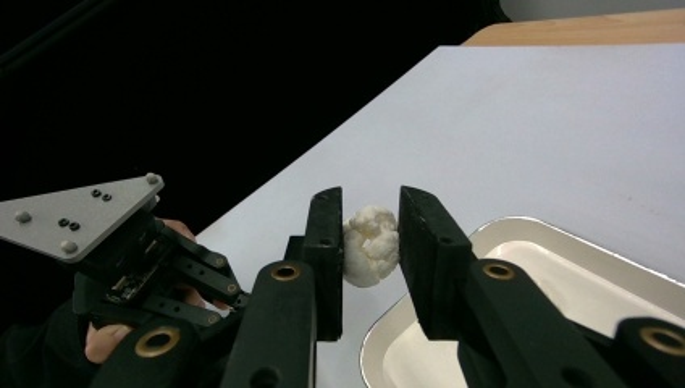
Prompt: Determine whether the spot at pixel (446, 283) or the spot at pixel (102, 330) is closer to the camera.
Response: the spot at pixel (446, 283)

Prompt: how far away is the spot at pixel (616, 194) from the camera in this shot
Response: 9 inches

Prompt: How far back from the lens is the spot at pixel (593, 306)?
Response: 7 inches

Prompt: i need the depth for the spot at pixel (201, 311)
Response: 9 inches

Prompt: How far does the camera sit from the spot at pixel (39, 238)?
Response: 7 inches

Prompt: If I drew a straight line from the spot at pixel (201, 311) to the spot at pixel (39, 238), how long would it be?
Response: 4 inches

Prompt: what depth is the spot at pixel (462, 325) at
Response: 3 inches

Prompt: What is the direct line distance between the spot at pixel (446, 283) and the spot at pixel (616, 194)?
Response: 9 inches

